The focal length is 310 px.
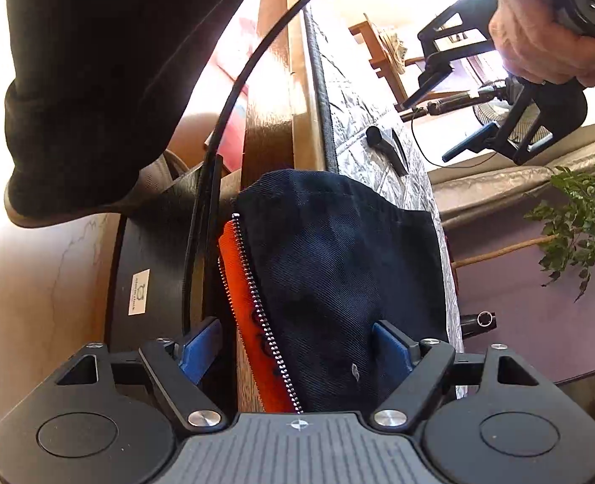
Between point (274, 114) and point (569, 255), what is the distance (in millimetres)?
1278

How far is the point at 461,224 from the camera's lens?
4.239 ft

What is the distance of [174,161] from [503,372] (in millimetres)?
431

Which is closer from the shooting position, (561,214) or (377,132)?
(377,132)

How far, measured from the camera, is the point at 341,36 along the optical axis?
0.344 metres

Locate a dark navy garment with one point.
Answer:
(341,273)

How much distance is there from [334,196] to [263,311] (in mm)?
68

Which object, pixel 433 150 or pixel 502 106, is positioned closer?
pixel 502 106

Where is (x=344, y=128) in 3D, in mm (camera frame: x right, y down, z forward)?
(34, -83, 219)

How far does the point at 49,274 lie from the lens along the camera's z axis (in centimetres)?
34.0

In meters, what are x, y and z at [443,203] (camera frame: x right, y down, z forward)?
(0.634, -0.172, 1.269)

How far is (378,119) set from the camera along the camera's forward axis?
35.1 cm

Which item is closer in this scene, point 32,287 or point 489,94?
point 32,287

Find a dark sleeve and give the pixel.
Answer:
(89, 76)

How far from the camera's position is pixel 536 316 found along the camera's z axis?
117.3cm

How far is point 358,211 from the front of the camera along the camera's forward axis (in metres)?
0.171

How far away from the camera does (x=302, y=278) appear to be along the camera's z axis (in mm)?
133

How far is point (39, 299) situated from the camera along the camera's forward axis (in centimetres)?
31.7

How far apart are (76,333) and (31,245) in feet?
0.463
